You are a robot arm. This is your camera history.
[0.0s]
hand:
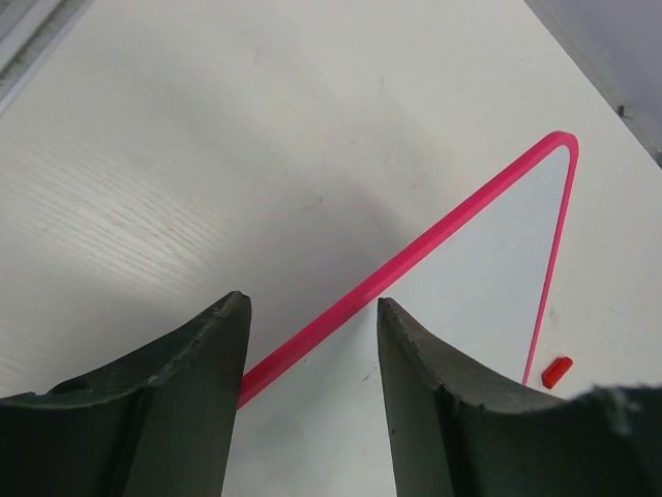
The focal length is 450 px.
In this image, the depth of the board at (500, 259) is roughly 20.3 cm.
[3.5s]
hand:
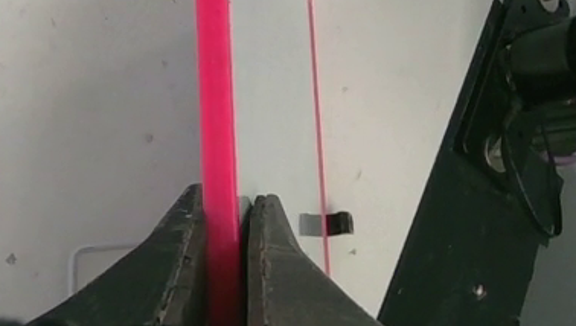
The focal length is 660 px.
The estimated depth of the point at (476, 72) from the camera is 52.0 cm.
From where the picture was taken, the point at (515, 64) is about 51.5 cm away.
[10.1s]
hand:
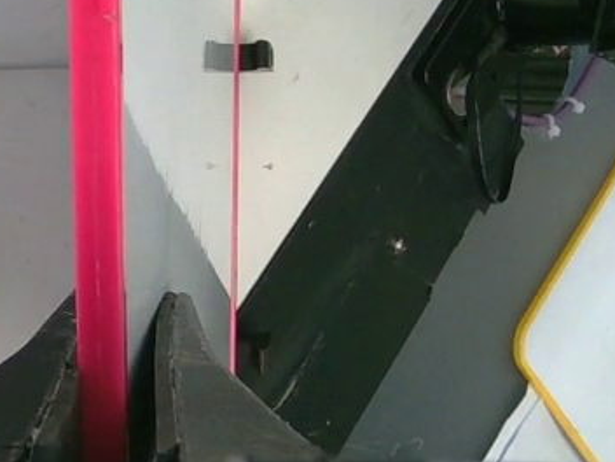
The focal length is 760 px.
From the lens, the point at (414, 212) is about 50.1 cm away.
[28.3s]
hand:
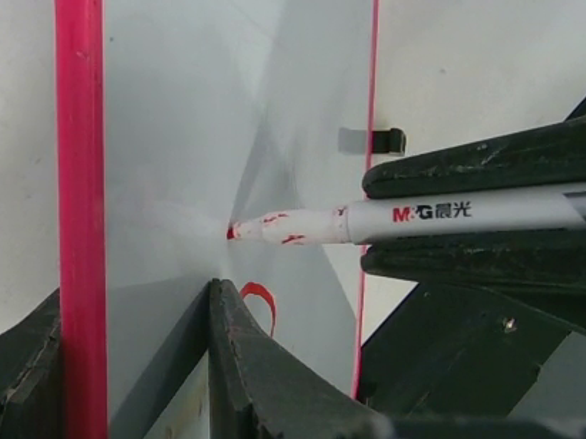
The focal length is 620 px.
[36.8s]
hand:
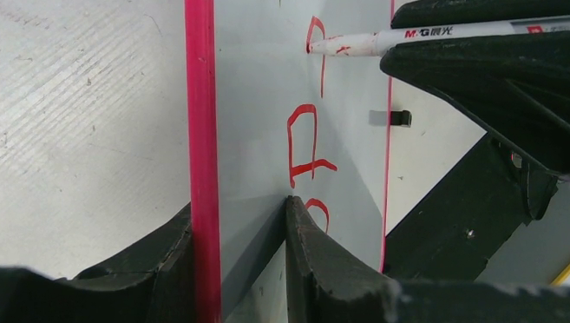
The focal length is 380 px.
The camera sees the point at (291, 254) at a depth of 10.8 cm.
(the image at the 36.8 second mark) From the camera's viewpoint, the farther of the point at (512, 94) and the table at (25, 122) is the table at (25, 122).
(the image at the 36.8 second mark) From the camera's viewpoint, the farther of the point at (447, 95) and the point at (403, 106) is the point at (403, 106).
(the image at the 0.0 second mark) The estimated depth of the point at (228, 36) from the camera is 31.8 cm.
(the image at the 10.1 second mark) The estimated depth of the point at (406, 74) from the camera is 47.6 cm.
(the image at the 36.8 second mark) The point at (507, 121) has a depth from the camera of 14.4 cm.
